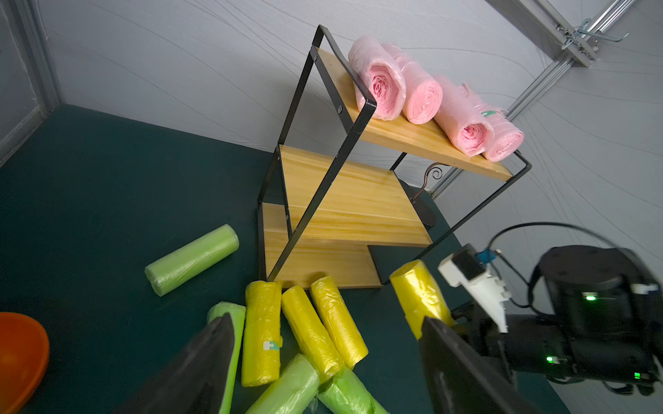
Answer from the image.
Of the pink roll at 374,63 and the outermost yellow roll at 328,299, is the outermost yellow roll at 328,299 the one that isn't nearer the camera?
yes

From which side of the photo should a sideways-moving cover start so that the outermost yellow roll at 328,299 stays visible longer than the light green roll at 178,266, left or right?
left

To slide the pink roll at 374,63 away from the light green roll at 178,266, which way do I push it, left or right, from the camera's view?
right

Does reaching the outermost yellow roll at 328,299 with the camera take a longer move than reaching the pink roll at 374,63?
yes

